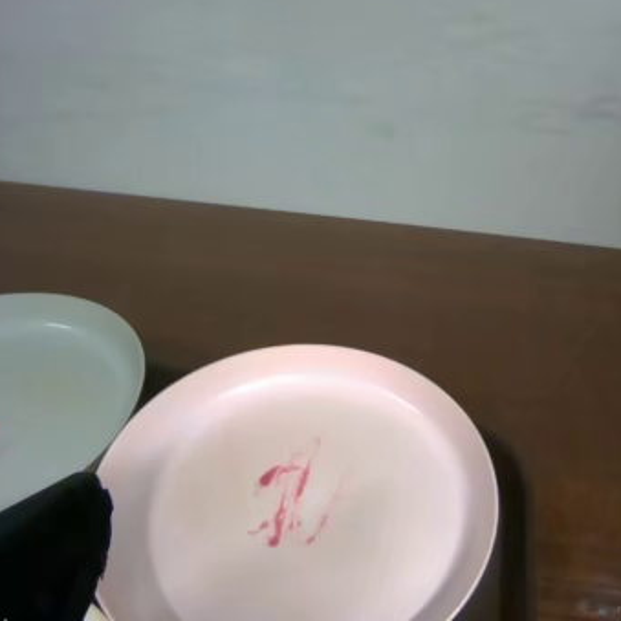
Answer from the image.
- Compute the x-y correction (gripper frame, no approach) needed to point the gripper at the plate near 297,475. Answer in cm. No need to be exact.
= 5 to the left, then 14 down
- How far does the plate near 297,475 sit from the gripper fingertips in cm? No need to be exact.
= 22
